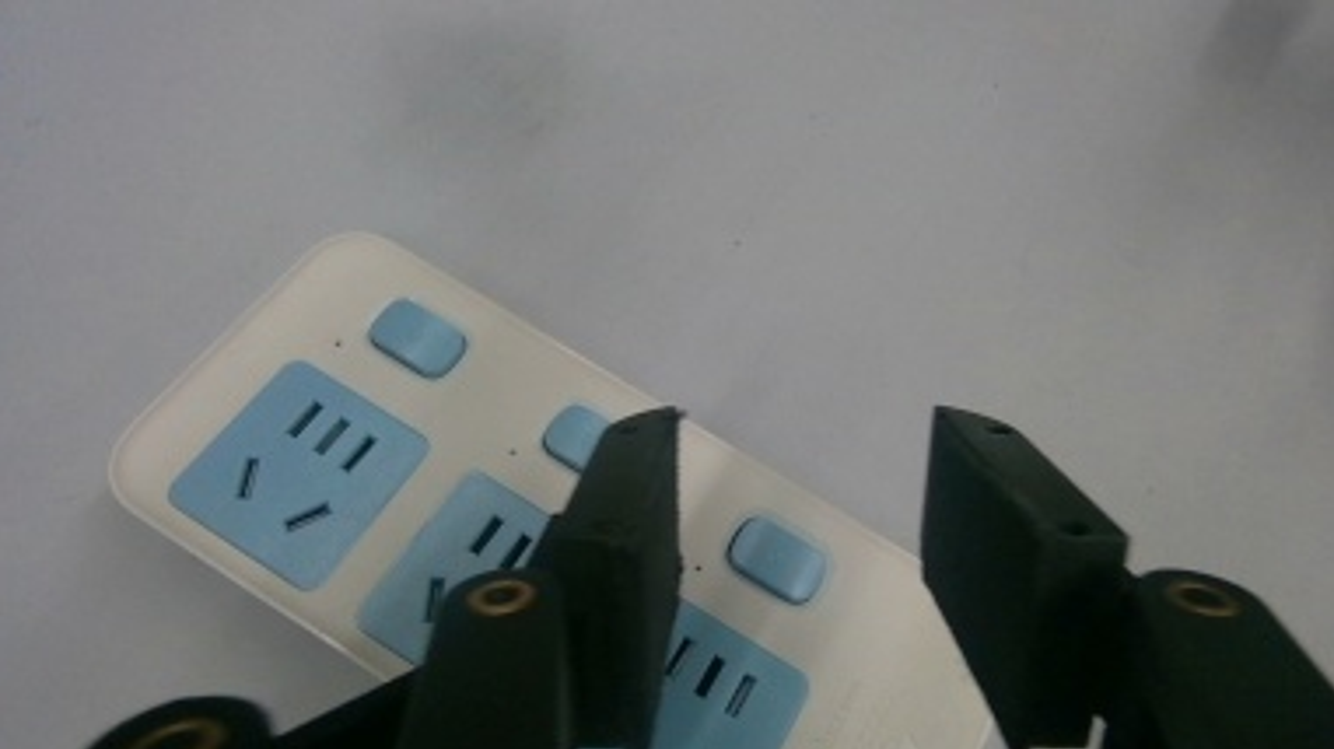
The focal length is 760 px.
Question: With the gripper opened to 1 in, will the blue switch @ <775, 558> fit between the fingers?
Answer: yes

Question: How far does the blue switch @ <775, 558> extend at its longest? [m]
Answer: 0.019 m

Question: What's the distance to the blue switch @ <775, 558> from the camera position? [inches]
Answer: 5.8 in

